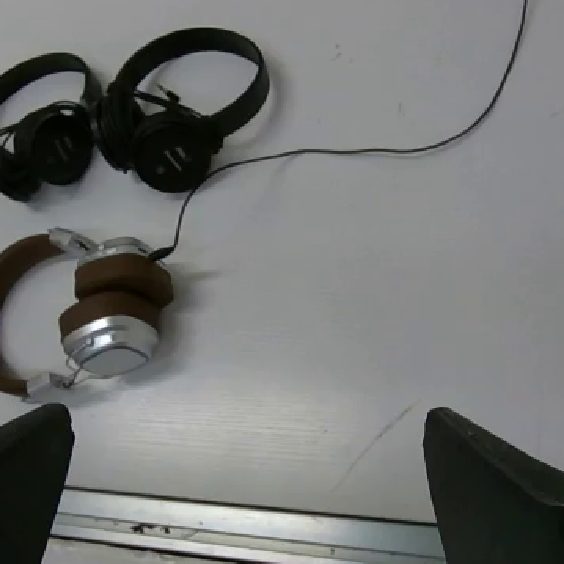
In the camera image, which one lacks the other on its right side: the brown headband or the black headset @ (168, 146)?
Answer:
The black headset
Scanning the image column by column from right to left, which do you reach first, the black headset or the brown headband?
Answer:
The black headset
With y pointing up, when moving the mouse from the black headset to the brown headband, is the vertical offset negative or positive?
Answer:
Negative
